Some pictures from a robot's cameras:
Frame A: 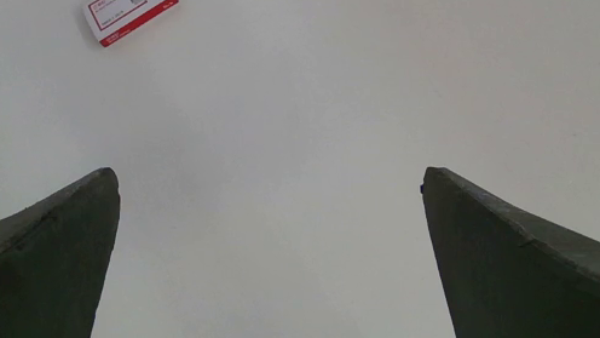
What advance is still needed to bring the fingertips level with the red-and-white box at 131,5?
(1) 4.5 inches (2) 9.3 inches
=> (2)
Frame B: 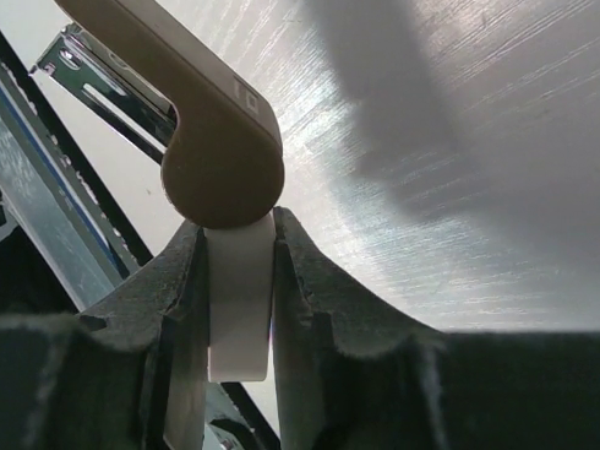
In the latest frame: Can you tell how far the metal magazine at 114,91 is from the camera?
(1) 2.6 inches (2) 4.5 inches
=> (2)
